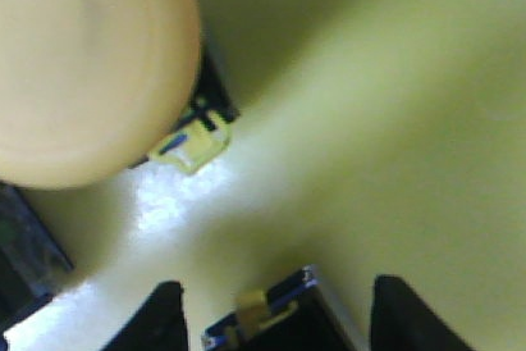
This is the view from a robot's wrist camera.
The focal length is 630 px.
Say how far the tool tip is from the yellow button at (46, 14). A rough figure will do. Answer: 0.07 m
